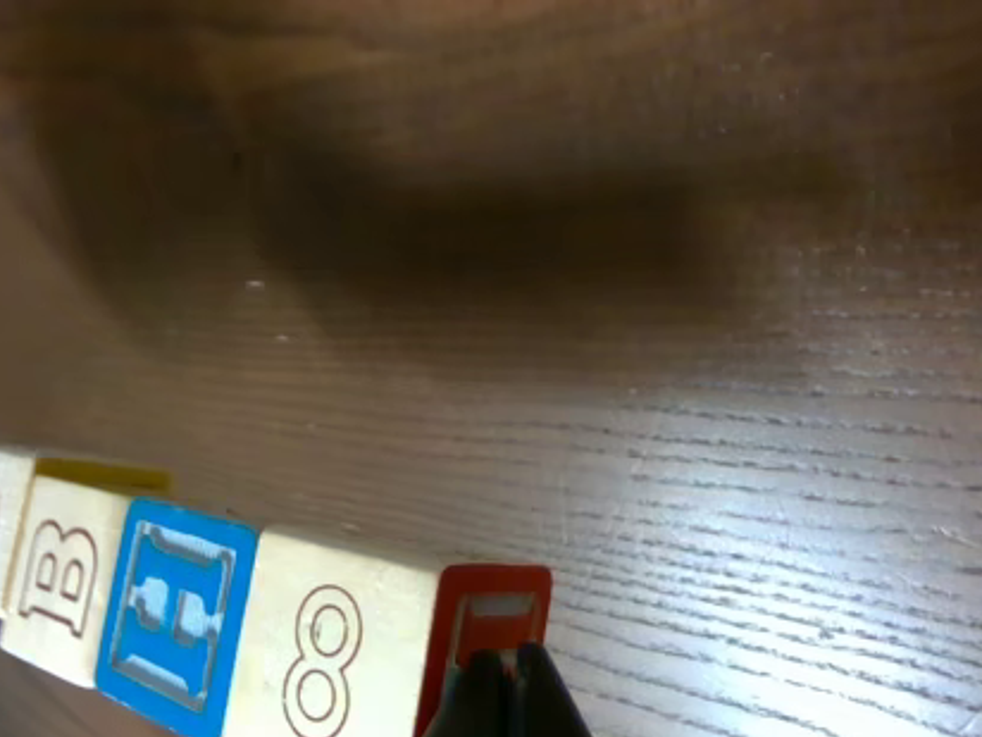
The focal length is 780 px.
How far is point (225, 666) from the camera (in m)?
0.101
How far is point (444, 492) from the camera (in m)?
0.204
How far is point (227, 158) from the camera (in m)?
0.217
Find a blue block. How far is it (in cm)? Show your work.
Position in the image: (177, 597)
Opposite edges: (155, 718), (195, 512)
Size in the image = sqrt((195 - 155)^2 + (718 - 512)^2) = 210 px
Real size ≈ 2.9 cm
Distance from the camera = focal length * real size / size in the image = 780 * 2.9 / 210 = 10.8 cm
